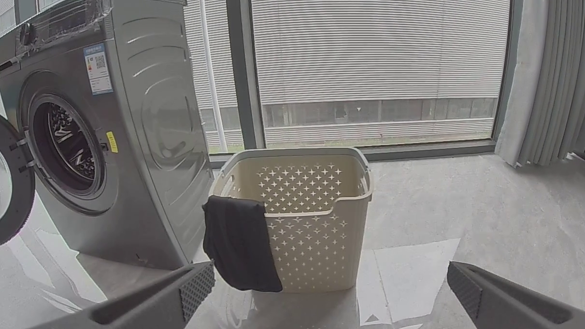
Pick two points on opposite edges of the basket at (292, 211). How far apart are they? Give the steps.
True span ≈ 41.3 cm
Endpoints: (290, 149), (295, 292)
Span in the image = √((295 − 290)² + (292 − 149)²) = 143 px
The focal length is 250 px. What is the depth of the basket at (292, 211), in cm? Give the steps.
Distance = focal length × true span / span in the image = 250 × 41.3 / 143 = 72.2 cm
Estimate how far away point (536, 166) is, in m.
1.20
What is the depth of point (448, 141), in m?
1.43
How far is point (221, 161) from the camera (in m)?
1.32
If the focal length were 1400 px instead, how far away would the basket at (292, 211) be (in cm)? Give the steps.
Distance = focal length × true span / span in the image = 1400 × 41.3 / 143 = 404.3 cm
